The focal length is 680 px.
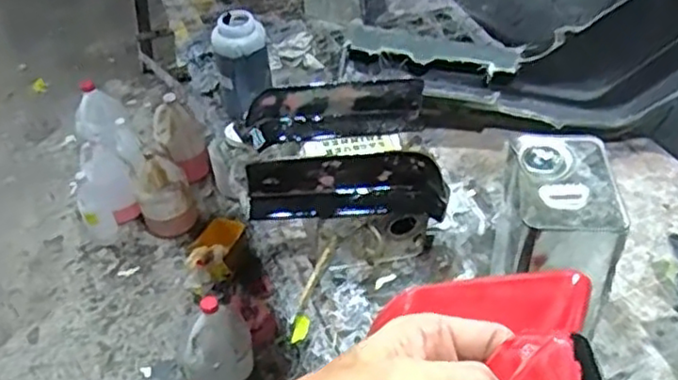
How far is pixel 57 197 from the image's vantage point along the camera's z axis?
2.088 meters

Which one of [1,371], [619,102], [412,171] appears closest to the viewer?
[412,171]

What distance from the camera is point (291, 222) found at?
0.995 meters

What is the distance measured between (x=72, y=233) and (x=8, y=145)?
0.530 m

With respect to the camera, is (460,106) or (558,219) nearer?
(558,219)

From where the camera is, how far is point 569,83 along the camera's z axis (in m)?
1.107

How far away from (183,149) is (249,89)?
0.987m

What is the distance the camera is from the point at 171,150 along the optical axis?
82.89 inches

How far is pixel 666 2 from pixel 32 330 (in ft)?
5.225

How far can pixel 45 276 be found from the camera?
6.238 ft

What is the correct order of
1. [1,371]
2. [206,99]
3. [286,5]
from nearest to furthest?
[206,99], [286,5], [1,371]

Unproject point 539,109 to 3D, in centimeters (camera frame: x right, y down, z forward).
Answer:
(33.6, -13.5, 113.9)

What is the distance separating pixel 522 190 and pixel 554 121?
41.9cm

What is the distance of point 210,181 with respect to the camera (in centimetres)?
218.1

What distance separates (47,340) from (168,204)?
0.471 meters

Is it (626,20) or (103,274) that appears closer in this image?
(626,20)

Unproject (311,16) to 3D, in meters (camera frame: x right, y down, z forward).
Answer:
(-0.060, -0.376, 1.470)

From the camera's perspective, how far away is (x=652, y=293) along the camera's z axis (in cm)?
89.8

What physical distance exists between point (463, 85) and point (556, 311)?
605mm

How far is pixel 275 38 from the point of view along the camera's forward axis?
1.377 m

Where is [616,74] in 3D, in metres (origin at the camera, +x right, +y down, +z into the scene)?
(0.442, -0.184, 1.081)

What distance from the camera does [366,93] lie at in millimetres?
989
